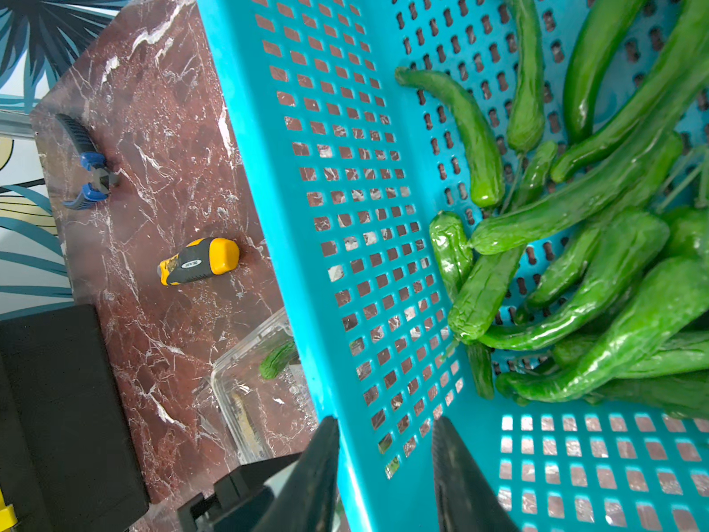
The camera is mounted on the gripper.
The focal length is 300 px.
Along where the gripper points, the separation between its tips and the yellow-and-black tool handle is 19.3 cm.
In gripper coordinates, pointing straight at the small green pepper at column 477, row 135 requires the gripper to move up.
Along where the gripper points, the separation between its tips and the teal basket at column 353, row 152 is 10.3 cm.
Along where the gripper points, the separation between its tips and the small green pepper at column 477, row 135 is 11.0 cm.
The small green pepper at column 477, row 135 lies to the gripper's right.
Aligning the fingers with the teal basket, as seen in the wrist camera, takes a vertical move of 6.5 cm up.
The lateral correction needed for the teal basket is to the left.
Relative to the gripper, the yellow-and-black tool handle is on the left.
